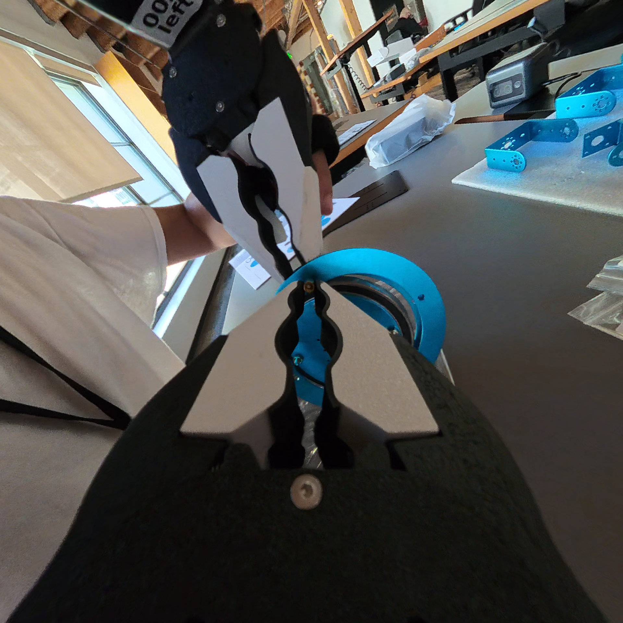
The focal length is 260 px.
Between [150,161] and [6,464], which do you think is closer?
[6,464]

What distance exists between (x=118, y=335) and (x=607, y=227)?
0.472m

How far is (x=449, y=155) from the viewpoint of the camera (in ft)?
1.490

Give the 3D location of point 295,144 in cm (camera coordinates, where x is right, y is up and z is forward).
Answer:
(-0.9, 9.1, 14.3)

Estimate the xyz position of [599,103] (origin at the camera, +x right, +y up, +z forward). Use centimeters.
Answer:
(32.1, 23.1, 29.1)

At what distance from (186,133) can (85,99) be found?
203.42 inches

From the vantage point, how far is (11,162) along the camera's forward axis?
179.9 centimetres

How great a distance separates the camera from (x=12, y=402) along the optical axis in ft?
0.659

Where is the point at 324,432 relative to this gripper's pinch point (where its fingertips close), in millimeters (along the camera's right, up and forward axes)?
(11, -107, 46)

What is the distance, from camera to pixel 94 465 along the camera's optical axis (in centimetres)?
22.3

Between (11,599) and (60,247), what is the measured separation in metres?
0.302

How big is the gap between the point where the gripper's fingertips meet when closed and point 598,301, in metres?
0.189

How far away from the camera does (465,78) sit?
3362 mm

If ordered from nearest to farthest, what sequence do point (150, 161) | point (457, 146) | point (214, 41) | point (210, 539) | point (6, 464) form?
1. point (210, 539)
2. point (214, 41)
3. point (6, 464)
4. point (457, 146)
5. point (150, 161)

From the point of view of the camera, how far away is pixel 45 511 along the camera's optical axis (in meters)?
0.182

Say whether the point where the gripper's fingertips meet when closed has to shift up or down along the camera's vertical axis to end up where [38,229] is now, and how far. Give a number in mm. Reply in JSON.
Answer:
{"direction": "up", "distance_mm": 77}

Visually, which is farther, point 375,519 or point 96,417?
point 96,417

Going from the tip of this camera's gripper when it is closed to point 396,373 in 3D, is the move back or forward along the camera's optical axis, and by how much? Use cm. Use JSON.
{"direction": "back", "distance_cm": 7.3}

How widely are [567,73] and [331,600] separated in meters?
0.708

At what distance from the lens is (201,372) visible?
80 mm

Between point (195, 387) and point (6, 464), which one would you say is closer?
point (195, 387)

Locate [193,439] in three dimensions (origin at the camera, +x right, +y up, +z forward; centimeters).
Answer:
(-2.8, -3.1, 6.2)

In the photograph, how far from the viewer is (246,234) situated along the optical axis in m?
0.160

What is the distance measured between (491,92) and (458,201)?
1.013 ft

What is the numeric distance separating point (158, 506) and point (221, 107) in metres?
0.186

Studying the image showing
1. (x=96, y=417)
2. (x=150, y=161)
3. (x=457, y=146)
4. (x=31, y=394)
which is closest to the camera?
(x=31, y=394)

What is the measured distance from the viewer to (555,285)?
0.194 m
